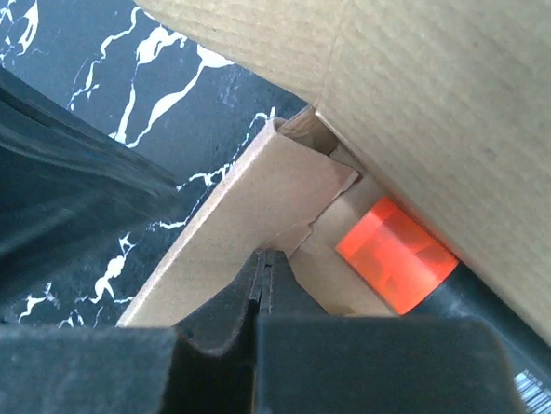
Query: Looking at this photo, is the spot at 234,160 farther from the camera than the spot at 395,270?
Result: Yes
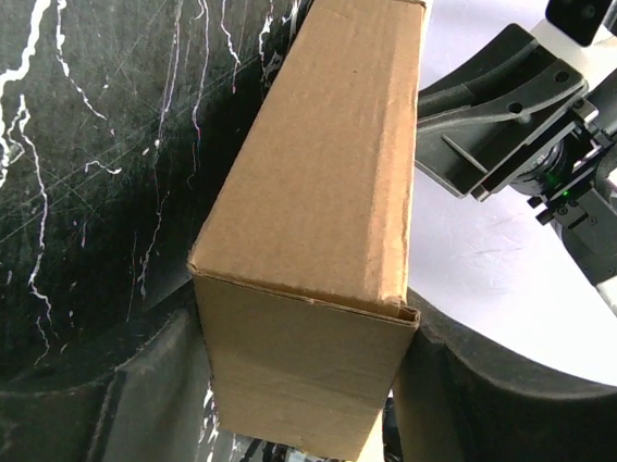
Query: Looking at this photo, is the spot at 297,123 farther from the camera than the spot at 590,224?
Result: No
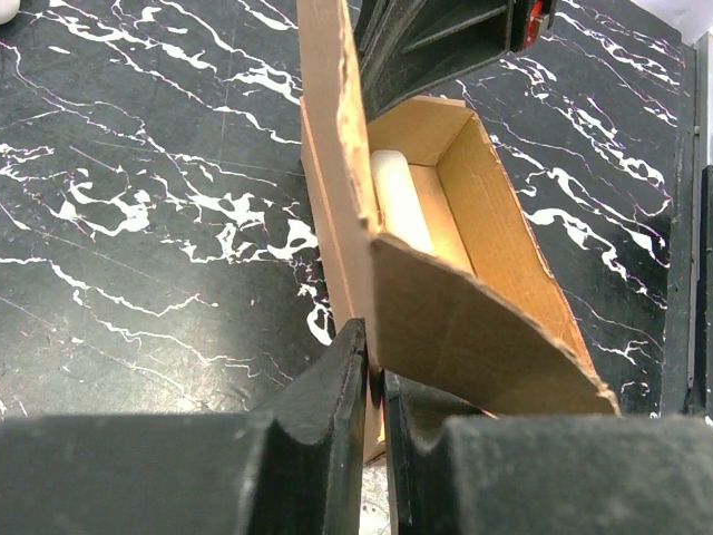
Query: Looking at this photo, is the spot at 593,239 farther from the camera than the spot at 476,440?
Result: Yes
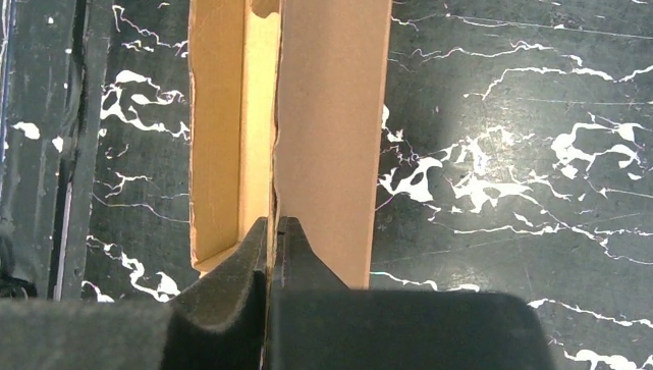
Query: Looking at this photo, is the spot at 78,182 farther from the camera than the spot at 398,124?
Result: Yes
